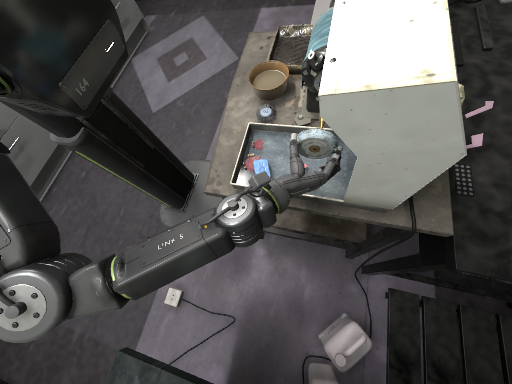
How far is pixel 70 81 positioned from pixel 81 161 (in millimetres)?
1811

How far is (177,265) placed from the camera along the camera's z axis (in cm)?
30.3

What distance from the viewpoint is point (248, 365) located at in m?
1.04

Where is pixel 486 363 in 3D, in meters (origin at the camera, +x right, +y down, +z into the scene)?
(0.925, 0.688, 0.844)

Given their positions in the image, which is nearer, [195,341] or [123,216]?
[195,341]

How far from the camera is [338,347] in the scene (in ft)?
2.72

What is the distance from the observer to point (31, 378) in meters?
1.20

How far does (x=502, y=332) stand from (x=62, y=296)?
1474 mm

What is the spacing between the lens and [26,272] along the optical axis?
264mm

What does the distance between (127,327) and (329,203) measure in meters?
1.39

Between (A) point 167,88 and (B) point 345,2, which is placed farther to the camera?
(A) point 167,88

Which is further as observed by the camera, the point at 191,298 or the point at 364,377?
the point at 191,298

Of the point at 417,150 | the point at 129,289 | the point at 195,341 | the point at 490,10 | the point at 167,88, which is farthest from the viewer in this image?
the point at 167,88

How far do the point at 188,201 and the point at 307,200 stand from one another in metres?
0.83

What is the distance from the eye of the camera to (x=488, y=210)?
45.0 centimetres

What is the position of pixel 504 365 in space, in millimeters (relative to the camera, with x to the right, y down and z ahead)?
(993, 693, 840)

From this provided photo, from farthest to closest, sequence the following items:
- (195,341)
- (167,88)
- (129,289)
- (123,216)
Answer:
1. (167,88)
2. (123,216)
3. (195,341)
4. (129,289)

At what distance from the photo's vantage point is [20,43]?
32.4 cm

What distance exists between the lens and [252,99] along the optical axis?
2.187 feet

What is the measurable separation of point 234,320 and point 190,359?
29.5cm

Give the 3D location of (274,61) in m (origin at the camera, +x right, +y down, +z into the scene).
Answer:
(0.056, -0.398, 0.642)

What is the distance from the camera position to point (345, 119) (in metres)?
0.24

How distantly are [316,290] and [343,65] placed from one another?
44.60 inches
